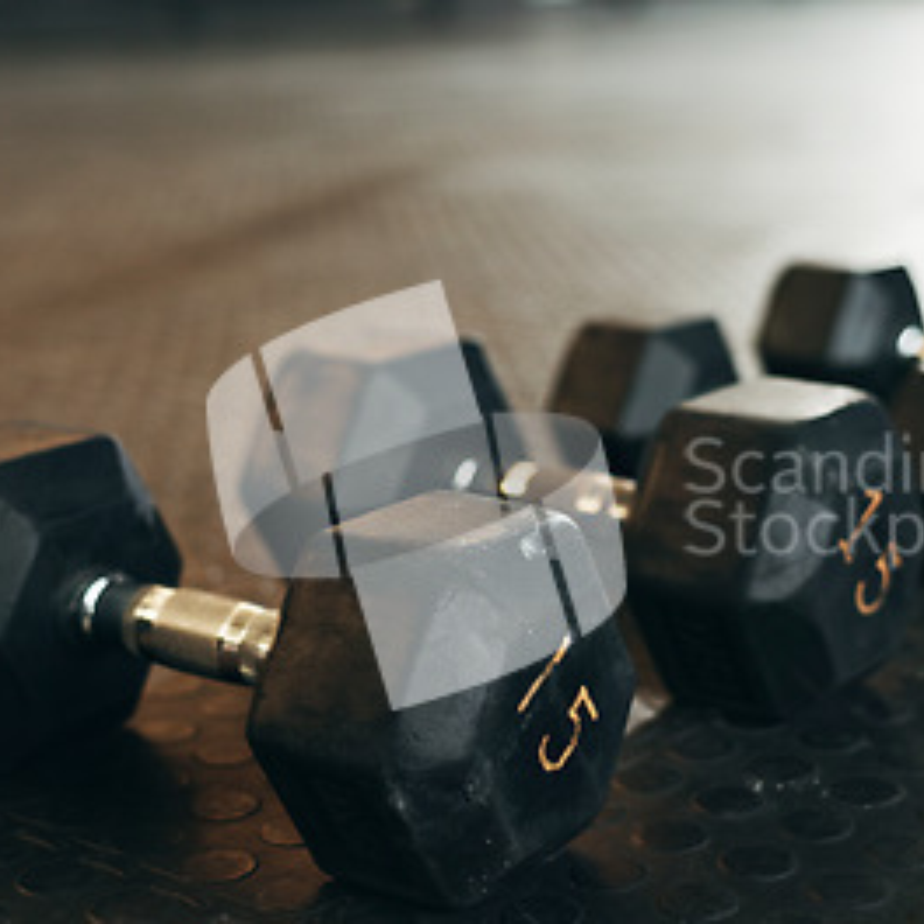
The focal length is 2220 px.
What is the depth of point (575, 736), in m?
0.853
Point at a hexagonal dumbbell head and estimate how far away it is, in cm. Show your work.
Location: (453, 743)
Endpoints: (386, 890), (495, 502)
Size in the image = sqrt((495 - 386)^2 + (890 - 502)^2) = 403 px
True size: about 14.9 cm
Distance from the camera = focal length * true size / size in the image = 2220 * 14.9 / 403 = 82.1 cm
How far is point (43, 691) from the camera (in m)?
0.952
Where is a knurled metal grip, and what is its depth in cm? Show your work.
Location: (180, 628)
Endpoints: (78, 603), (271, 649)
Size in the image = sqrt((271 - 78)^2 + (649 - 603)^2) = 198 px
True size: about 8.3 cm
Distance from the camera = focal length * true size / size in the image = 2220 * 8.3 / 198 = 93.1 cm
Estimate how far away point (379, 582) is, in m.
0.813
